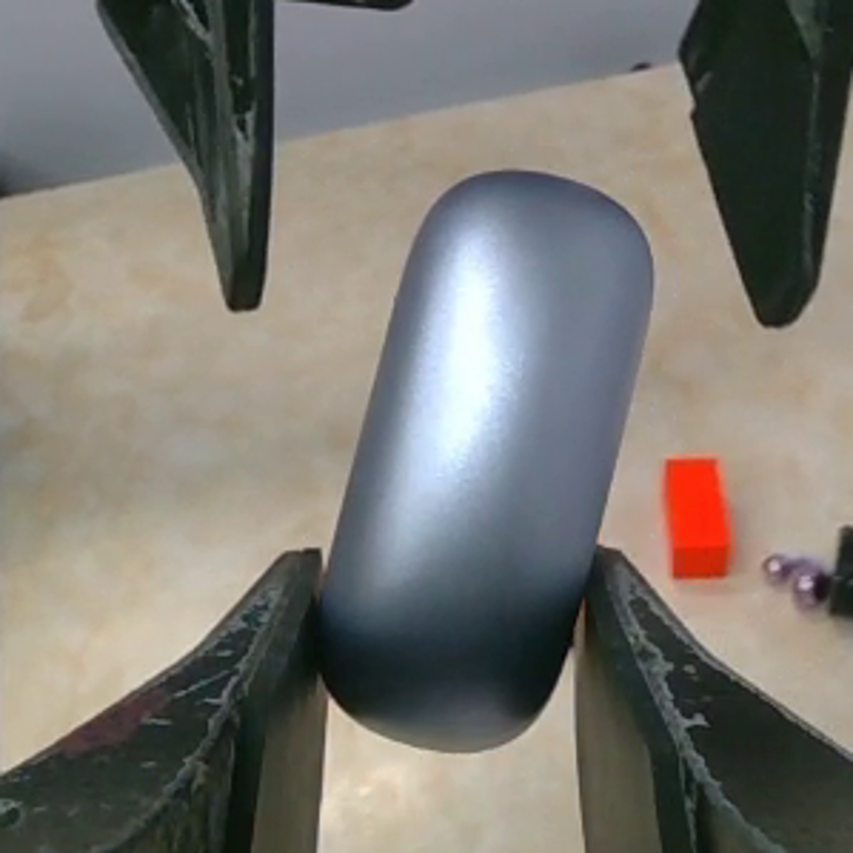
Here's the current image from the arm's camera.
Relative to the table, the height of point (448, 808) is 0.0 centimetres.
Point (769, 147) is 33.0 centimetres above the table.
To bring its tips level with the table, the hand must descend 33.7 centimetres.
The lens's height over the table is 46.1 centimetres.
